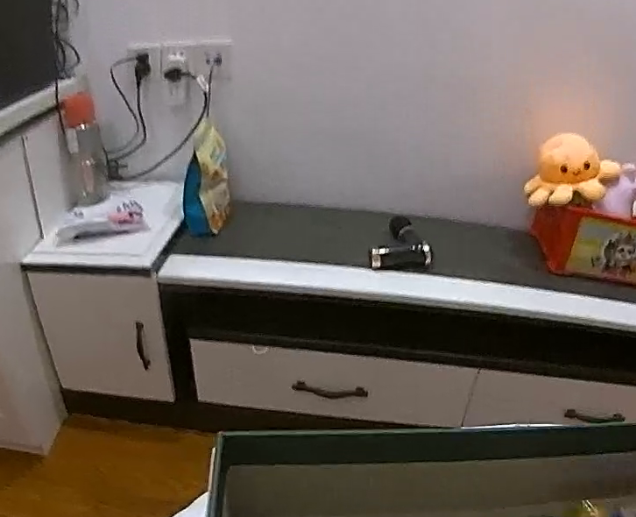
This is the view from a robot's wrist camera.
(1) Next, the distance between the dark green box located at [470, 441] and point [473, 368]. (Unit: cm)
Solution: Approximately 87.4 centimetres.
(2) Is the distance from the camera to the low TV cabinet located at [427, 314] smaller than the distance from the camera to the dark green box located at [470, 441]? (yes/no)
Solution: No.
(3) Say the depth of point [60, 202]. (Unit: cm)
Solution: Approximately 113.7 centimetres.
(4) What's the range from the camera to point [382, 278]? (Unit: cm)
Solution: Approximately 101.5 centimetres.
(5) How far away from the viewer does point [209, 138] sit? (Unit: cm)
Solution: Approximately 112.9 centimetres.
